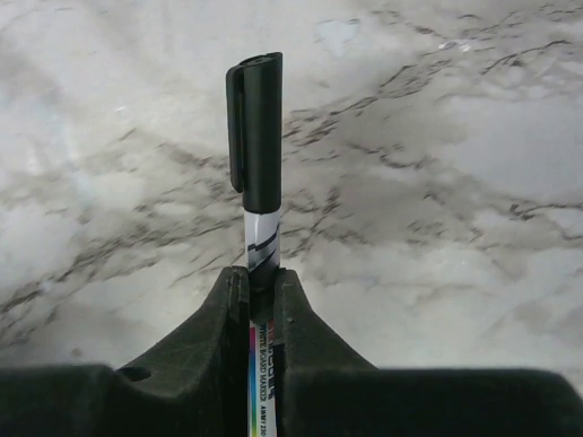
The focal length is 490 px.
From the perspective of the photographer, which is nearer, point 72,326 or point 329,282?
point 329,282

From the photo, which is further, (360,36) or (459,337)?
(459,337)

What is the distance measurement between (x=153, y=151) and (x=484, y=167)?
0.448 ft

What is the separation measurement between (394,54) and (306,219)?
0.243 ft

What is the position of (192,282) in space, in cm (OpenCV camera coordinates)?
(-4.5, 2.9, 22.3)

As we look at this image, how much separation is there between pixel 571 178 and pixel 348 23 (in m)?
0.10

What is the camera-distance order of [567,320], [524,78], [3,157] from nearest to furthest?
[524,78], [567,320], [3,157]

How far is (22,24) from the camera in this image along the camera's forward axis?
20.5 centimetres

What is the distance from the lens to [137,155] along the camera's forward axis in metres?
0.21

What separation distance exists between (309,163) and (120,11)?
0.325ft

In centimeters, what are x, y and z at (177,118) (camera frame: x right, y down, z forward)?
(-4.8, -4.2, 20.5)

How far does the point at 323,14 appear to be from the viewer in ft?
0.61

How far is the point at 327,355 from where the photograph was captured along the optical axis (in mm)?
82

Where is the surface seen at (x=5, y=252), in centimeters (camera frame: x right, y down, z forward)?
(-14.0, 1.6, 23.5)

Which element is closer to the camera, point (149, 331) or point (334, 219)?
point (334, 219)

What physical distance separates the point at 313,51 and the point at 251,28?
2.6 centimetres

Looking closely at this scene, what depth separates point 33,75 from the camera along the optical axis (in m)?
0.21

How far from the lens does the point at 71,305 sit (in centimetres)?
23.6

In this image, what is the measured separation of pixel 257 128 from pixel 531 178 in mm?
121

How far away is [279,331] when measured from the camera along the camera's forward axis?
0.09 metres

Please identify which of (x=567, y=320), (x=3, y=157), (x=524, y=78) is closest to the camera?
(x=524, y=78)

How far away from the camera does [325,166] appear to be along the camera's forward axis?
0.20m

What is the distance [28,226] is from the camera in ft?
0.75
